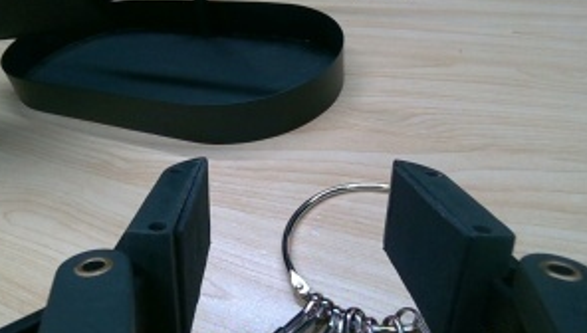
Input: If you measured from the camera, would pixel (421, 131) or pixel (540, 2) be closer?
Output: Pixel (421, 131).
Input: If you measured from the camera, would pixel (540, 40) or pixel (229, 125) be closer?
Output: Pixel (229, 125).
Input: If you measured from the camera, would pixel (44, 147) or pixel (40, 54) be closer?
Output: Pixel (44, 147).
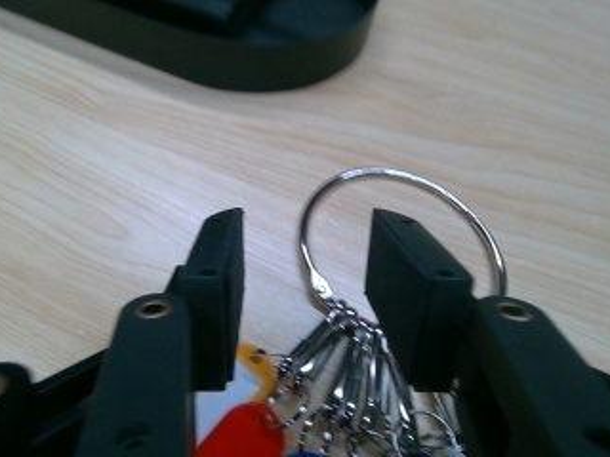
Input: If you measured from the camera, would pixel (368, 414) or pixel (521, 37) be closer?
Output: Pixel (368, 414).
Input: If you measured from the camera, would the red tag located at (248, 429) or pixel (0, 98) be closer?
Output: The red tag located at (248, 429).
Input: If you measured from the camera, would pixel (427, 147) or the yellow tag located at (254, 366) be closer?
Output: The yellow tag located at (254, 366).
